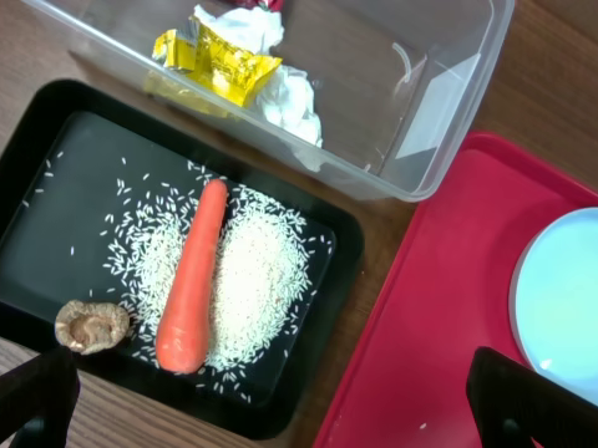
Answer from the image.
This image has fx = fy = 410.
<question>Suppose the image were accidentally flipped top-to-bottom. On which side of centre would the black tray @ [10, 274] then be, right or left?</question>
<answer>left</answer>
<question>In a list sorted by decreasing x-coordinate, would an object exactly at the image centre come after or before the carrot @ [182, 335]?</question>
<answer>before</answer>
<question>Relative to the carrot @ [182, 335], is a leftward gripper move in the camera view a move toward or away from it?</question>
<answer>toward</answer>
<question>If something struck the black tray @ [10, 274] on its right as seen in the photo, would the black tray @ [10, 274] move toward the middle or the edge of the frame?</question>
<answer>the edge</answer>
